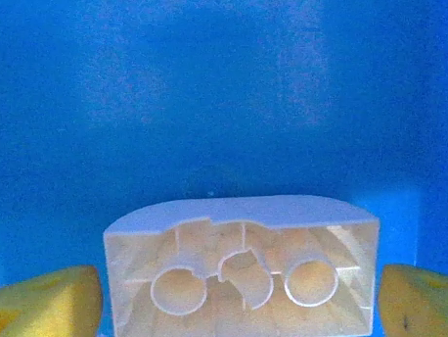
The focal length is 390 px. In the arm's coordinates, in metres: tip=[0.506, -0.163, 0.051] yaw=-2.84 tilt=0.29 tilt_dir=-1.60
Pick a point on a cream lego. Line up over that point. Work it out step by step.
Cream lego: at (242, 281)
Spot straight below the gripper: (239, 286)
Error right in the image ≈ 0.001 m
Error up in the image ≈ 0.001 m
Image right, in the arm's axes = (cos(yaw), sin(yaw)) = (cos(-2.84), sin(-2.84)) = (-0.955, -0.297)
Image up, in the arm's axes = (-sin(yaw), cos(yaw)) = (0.297, -0.955)
Move = error right · image right + error up · image up = 0.001 · (-0.955, -0.297) + 0.001 · (0.297, -0.955) = (-0.001, -0.001) m
New position = tip + move = (0.506, -0.163) + (-0.001, -0.001) = (0.505, -0.164) m
Length of the move = √((-0.001)² + (-0.001)²) = 0.001 m
Lined up before moving (within 0.02 m)? 0.001 < 0.02, so yes
